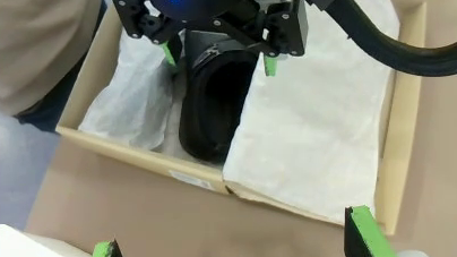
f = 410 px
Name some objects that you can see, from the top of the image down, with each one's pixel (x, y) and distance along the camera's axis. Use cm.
- black shoe: [221, 69]; 49.8 cm
- white packing paper: [134, 109]; 50.3 cm

